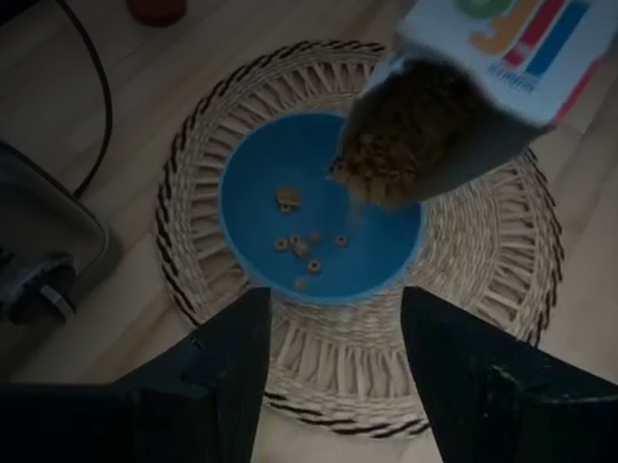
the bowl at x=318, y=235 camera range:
14.3 inches
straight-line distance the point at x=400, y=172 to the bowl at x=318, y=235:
5.7 inches
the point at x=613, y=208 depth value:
17.1 inches
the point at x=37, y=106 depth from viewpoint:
14.7 inches
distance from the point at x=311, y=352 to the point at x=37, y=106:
12.8 inches
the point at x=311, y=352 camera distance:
13.3 inches
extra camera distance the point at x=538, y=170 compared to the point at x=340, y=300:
5.7 inches
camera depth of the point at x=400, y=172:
9.0 inches
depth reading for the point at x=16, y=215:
8.2 inches
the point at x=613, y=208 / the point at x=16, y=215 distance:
20.2 inches
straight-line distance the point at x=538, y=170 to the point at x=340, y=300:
11.0 inches
